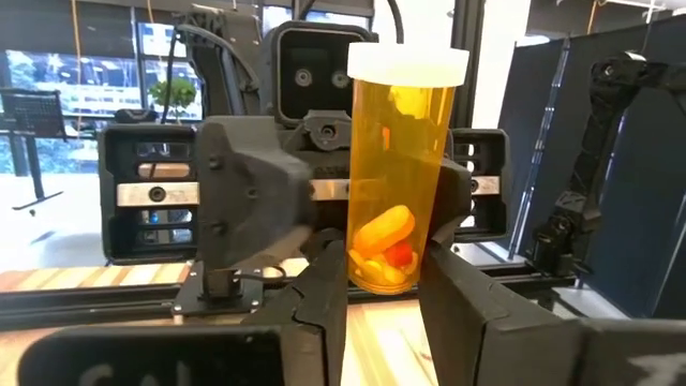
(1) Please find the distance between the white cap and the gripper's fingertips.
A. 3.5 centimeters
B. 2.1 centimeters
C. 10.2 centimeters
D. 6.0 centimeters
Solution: D.
